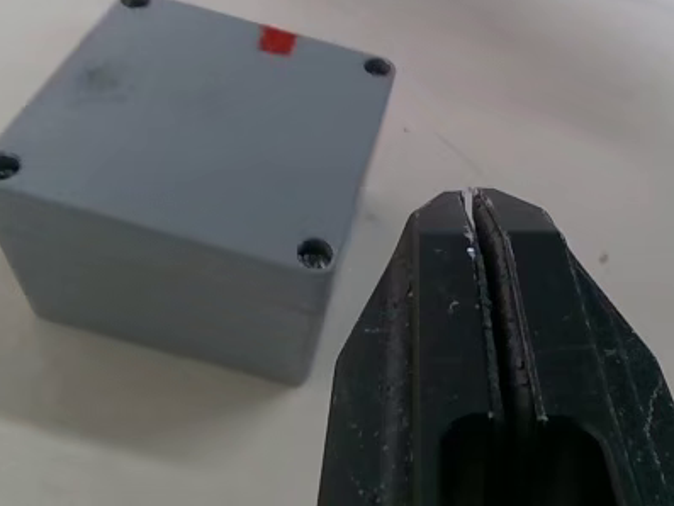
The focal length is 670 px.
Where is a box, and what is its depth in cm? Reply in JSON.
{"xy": [170, 192], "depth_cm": 13.9}
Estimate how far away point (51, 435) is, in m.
0.158
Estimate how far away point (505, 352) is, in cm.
6.5
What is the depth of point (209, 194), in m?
0.142
